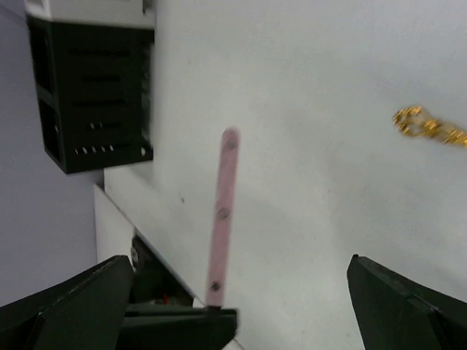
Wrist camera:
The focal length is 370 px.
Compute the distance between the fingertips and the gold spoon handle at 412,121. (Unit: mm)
183 mm
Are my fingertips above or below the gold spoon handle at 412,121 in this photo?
below
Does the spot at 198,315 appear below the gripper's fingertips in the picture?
yes
